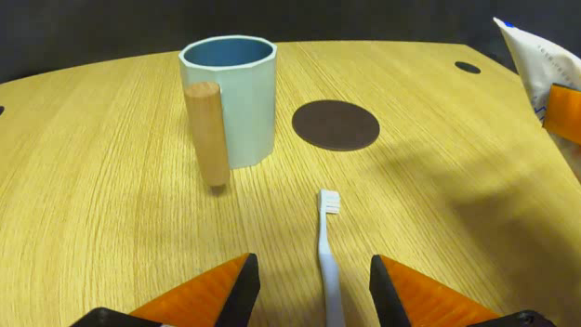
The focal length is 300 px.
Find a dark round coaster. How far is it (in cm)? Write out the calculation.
Position in the image: (336, 125)
Opposite edges: (292, 125), (379, 125)
Apparent size = 379 - 292 = 87 px
Physical size ~ 7.5 cm
Depth = focal length * physical size / apparent size = 300 * 7.5 / 87 = 25.9 cm
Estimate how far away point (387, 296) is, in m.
0.099
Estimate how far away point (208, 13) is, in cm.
31.3
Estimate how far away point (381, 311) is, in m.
0.102
